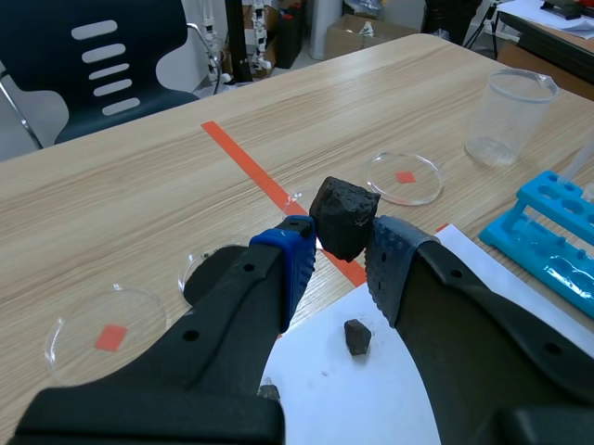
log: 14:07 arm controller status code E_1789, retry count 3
Out of the spot at [288, 244] and the spot at [238, 16], which one is the farther away?
Answer:
the spot at [238, 16]
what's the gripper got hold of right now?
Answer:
it's holding a dark, rough chunk that looks like a rock.
The mineral at [343, 218] and the spot at [574, 369]: distance? (in cm)
Answer:
8.7 cm
Which has the larger depth value, the spot at [498, 153] or the mineral at [343, 218]?
Answer:
the spot at [498, 153]
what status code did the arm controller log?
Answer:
E_1789
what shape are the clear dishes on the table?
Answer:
they're round.
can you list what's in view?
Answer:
gripper, dark chunks, clear round dishes, white paper, plastic cup, blue rack, chair
